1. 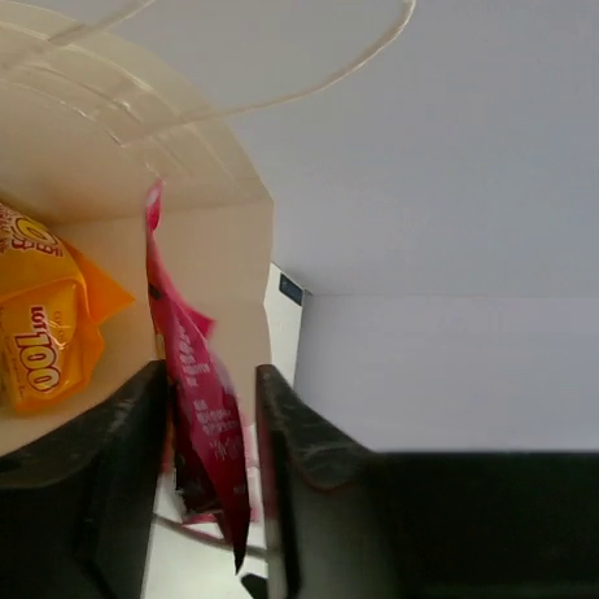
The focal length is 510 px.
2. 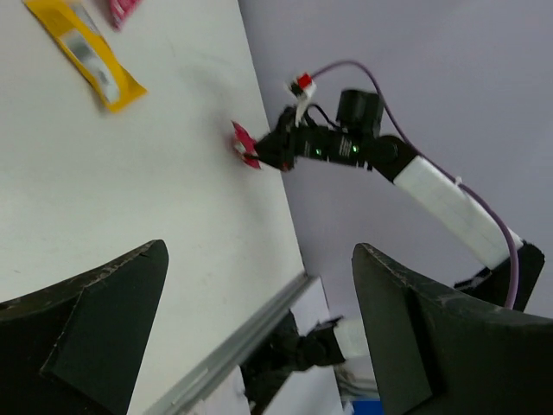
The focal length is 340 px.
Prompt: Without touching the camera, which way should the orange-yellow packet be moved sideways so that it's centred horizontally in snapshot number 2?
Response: right

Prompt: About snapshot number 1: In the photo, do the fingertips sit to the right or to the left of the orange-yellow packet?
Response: right

